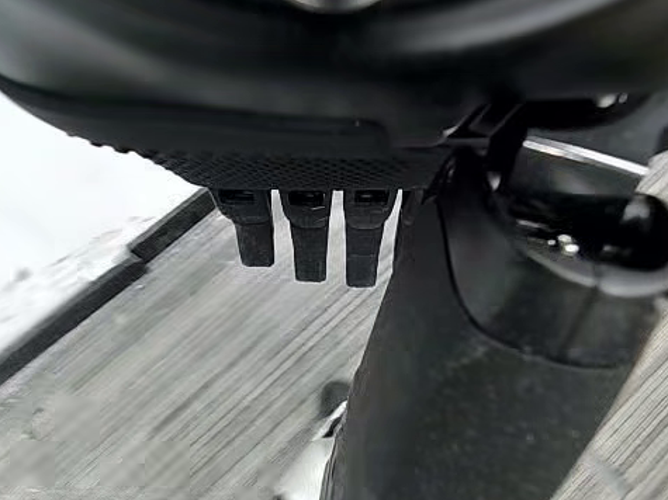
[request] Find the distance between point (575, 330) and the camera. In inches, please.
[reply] 2.2
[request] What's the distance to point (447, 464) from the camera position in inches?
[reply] 2.8
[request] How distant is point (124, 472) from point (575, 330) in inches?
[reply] 26.3
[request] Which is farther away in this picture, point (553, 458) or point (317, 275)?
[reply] point (317, 275)
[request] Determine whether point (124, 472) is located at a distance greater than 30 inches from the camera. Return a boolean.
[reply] False
